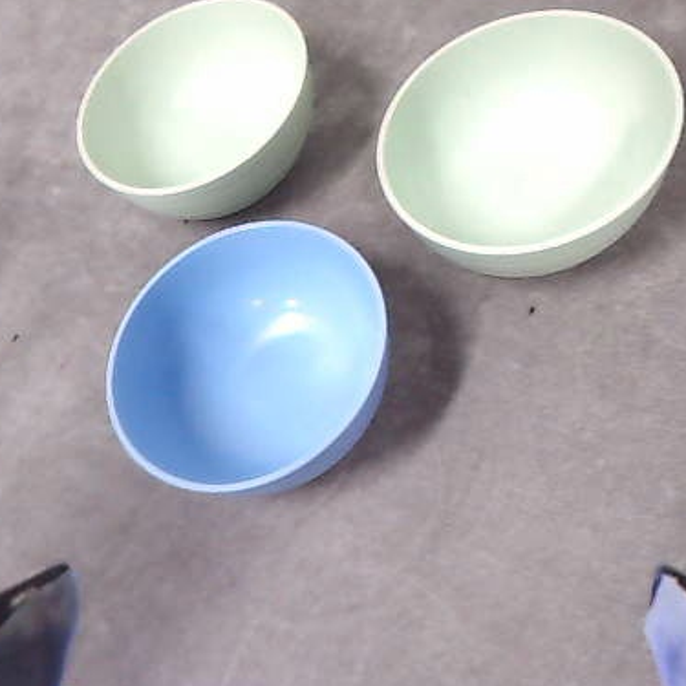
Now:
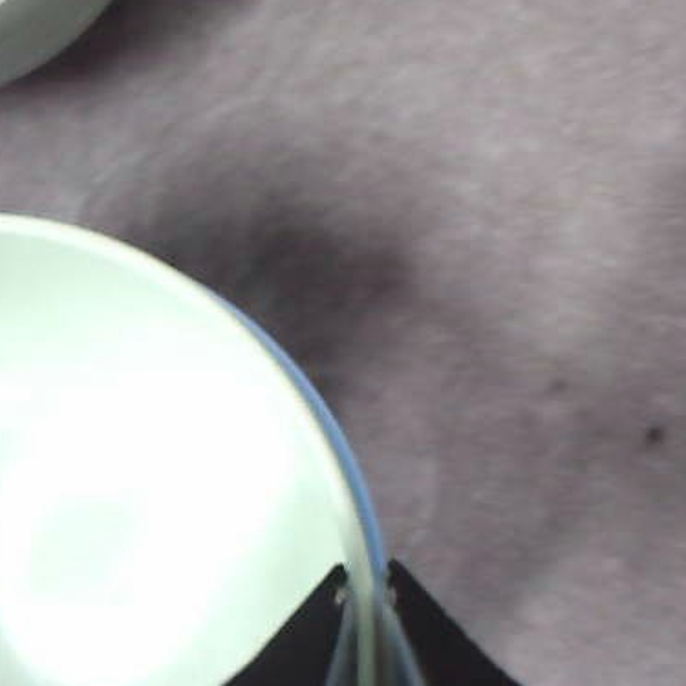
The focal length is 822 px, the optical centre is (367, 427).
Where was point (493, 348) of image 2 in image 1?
[454, 286]
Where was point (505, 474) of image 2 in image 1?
[463, 336]
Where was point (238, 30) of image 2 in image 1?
[337, 184]
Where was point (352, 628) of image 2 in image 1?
on the gripper
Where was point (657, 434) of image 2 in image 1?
[532, 308]
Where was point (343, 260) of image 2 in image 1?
[384, 262]
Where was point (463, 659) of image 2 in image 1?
on the gripper
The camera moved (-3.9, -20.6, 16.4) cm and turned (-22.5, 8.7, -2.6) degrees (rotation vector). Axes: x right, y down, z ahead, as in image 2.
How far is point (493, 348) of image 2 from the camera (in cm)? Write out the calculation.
Match in image 1: (454, 286)
Lens distortion: small
Without the rotation = (454, 286) rotated by (22.5, -8.7, 2.6) degrees = (347, -88)
Shift in y = -88 - 348 = -436 px
Pixels from centre = -88 - 427 = -515 px
Depth = (focal length × move down - pixels from centre × move ahead) / shift = (822 × (-20.6) - (-515) × 16.4) / (-436) = (-16933.2 - (-8446)) / (-436) = -8487.2 / (-436) = 19.5 cm
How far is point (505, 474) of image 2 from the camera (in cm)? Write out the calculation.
Match in image 1: (463, 336)
Lens distortion: small
Without the rotation = (463, 336) rotated by (22.5, -8.7, 2.6) degrees = (353, -21)
Shift in y = -21 - 474 = -495 px
Pixels from centre = -21 - 427 = -448 px
Depth = (focal length × move down - pixels from centre × move ahead) / shift = (822 × (-20.6) - (-448) × 16.4) / (-495) = (-16933.2 - (-7347.2)) / (-495) = -9586 / (-495) = 19.4 cm
